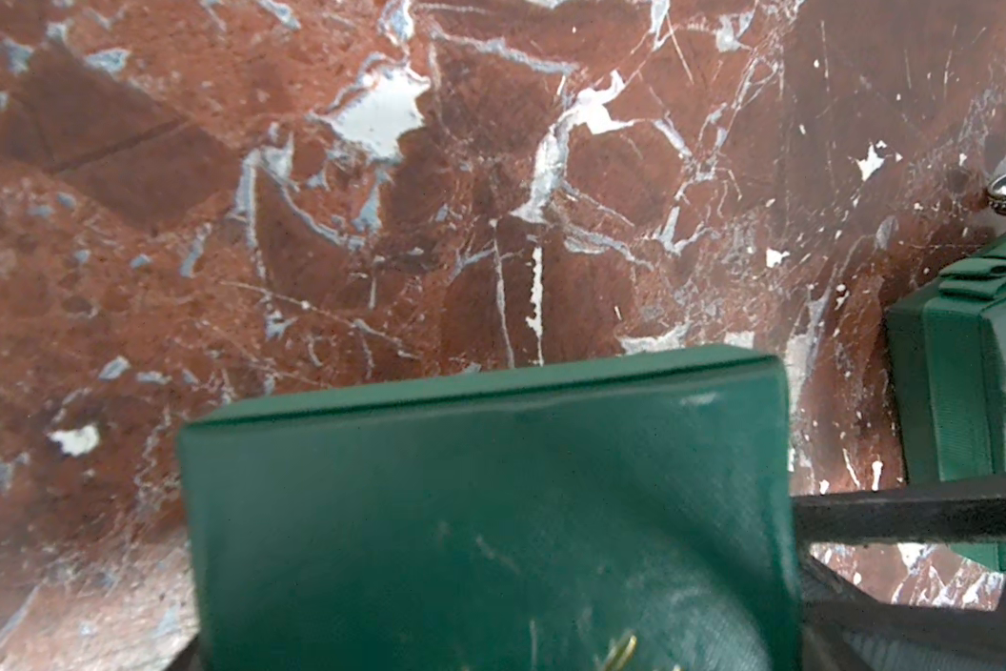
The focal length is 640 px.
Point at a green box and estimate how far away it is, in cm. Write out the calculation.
Position in the image: (510, 547)
Endpoints: (203, 641), (798, 604)
Size in the image = sqrt((798 - 203)^2 + (641 - 604)^2) = 596 px
Physical size: about 8.0 cm
Distance from the camera = focal length * physical size / size in the image = 640 * 8.0 / 596 = 8.6 cm
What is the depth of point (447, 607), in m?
0.085
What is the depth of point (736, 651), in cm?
8.9
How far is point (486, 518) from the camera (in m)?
0.085
